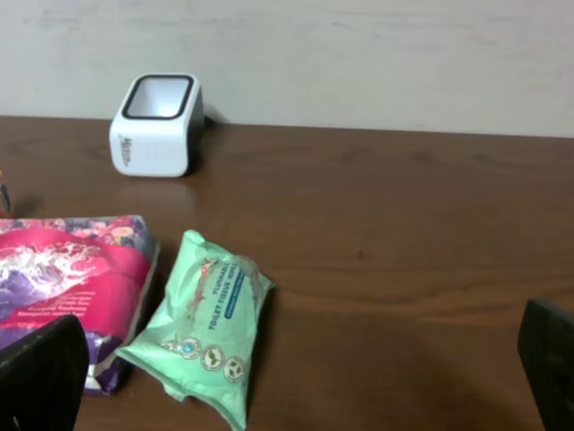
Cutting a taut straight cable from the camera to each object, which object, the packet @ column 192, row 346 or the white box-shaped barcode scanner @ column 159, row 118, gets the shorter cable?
the packet
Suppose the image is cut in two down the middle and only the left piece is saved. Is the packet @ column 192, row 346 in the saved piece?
yes
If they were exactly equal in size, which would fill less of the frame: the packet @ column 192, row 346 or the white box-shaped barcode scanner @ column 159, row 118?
the white box-shaped barcode scanner
